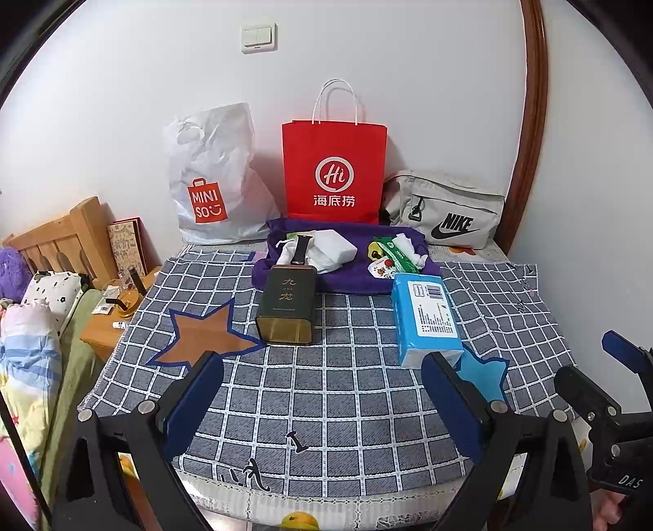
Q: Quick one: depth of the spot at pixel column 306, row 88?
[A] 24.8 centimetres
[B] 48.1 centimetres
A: [B]
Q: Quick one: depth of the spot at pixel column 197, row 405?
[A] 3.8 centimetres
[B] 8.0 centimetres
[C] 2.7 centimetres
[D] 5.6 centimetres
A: [B]
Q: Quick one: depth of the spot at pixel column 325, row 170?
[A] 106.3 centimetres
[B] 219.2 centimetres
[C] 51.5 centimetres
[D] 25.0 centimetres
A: [C]
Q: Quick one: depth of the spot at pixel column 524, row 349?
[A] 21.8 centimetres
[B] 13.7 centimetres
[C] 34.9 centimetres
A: [C]
